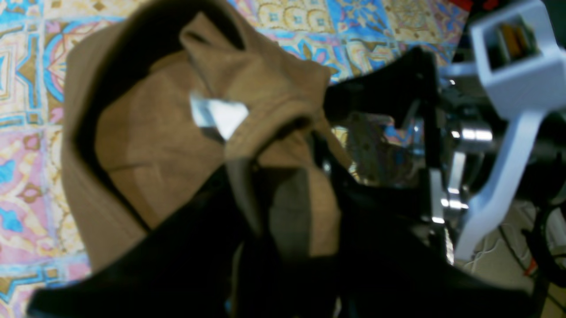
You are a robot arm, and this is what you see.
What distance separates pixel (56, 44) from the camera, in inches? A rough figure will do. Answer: Close to 7in.
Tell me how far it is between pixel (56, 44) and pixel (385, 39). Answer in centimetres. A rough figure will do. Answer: Best guess: 33cm.
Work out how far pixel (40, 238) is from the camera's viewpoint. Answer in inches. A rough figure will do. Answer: It's roughly 6in from the lens.
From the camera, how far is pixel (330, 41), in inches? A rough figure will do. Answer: That's 11in.
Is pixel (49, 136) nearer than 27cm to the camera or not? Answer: yes
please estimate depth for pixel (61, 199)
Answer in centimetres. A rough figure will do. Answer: Maybe 16cm.
